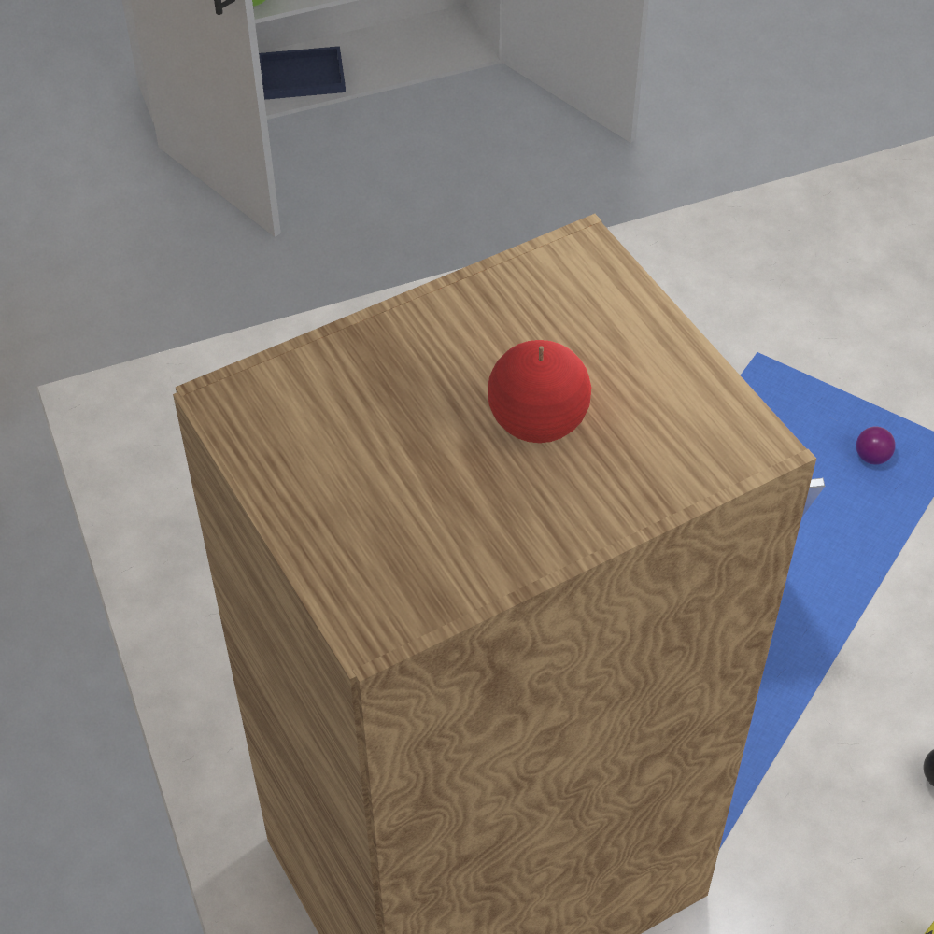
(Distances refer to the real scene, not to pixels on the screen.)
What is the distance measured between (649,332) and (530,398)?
132 mm

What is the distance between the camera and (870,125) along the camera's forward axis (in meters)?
3.209

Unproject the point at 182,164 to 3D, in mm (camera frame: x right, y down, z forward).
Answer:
(-522, -555, 3141)

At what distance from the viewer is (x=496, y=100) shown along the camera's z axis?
325.9 centimetres

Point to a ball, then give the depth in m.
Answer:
(875, 445), 1.757 m

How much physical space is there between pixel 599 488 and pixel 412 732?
179 mm

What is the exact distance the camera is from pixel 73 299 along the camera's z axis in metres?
2.937

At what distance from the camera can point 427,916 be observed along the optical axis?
3.922 feet

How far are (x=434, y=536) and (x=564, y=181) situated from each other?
2219mm

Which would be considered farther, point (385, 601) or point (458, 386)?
point (458, 386)

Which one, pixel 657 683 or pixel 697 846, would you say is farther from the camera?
pixel 697 846

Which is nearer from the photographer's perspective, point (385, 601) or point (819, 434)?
point (385, 601)

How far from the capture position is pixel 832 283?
1951 mm

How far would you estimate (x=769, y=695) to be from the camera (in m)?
1.614

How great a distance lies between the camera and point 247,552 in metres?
1.037

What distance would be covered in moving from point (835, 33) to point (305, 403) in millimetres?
2614

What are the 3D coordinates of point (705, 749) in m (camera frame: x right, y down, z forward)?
(0.174, 0.206, 1.246)

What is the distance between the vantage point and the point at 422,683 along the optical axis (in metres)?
0.955
